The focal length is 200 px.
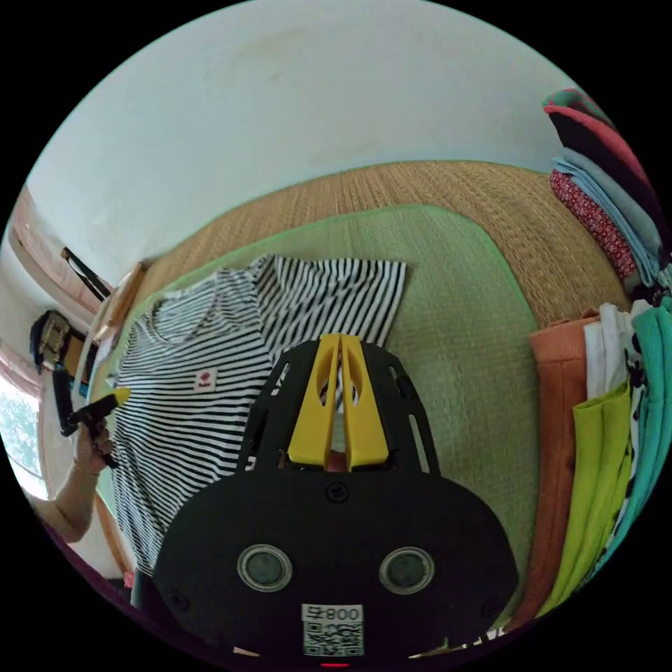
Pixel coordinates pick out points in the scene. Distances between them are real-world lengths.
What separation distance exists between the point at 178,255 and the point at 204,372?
618 mm

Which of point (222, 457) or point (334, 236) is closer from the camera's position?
point (222, 457)

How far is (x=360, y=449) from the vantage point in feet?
0.203

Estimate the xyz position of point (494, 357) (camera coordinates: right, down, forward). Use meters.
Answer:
(0.176, 0.020, 0.182)

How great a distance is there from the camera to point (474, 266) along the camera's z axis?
0.235 m

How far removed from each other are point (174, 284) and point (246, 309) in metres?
0.403

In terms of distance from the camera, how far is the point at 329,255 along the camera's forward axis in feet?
1.033

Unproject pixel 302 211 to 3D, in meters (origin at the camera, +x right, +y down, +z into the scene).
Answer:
(-0.090, -0.313, 0.414)

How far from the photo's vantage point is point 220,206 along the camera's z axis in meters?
0.551

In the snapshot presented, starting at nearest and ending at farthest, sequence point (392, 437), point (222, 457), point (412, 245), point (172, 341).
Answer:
point (392, 437)
point (222, 457)
point (412, 245)
point (172, 341)

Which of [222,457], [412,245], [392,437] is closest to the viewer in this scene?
[392,437]

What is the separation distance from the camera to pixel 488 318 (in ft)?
0.660

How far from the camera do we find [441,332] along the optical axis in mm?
213

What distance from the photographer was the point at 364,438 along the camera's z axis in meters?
0.065

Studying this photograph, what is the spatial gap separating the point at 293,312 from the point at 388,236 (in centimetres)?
20.4

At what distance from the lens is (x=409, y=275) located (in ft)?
0.844

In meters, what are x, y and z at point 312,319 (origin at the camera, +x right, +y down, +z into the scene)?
(-0.036, -0.027, 0.257)

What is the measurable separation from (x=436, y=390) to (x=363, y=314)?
0.405 feet

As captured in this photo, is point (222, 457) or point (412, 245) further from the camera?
point (412, 245)

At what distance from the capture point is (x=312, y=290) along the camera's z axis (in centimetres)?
27.9

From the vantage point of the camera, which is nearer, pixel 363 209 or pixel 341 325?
pixel 341 325

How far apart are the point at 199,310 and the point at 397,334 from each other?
1.300ft

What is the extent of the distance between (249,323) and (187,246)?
614 millimetres
